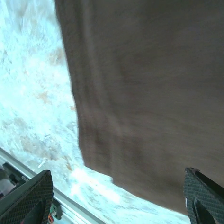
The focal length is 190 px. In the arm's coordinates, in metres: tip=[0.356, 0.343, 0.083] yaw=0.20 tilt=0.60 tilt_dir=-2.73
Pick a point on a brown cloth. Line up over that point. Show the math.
Brown cloth: pixel (174, 91)
Where the gripper would land: (170, 110)
Offset right in the image ≈ 0.000 m
Offset up in the image ≈ 0.017 m
Image right, in the arm's axes = (cos(yaw), sin(yaw)) = (cos(0.20), sin(0.20)) = (0.980, 0.199)
Image up, in the arm's axes = (-sin(yaw), cos(yaw)) = (-0.199, 0.980)
Move = offset right * image right + offset up * image up = 0.000 * (0.980, 0.199) + 0.017 * (-0.199, 0.980) = (-0.003, 0.017) m
Target = tip + move = (0.356, 0.343) + (-0.003, 0.017) = (0.353, 0.360) m
Distance to move = sqrt((-0.003)^2 + 0.017^2) = 0.017 m
Lined up before the move (within 0.02 m)? 0.017 < 0.02, so yes
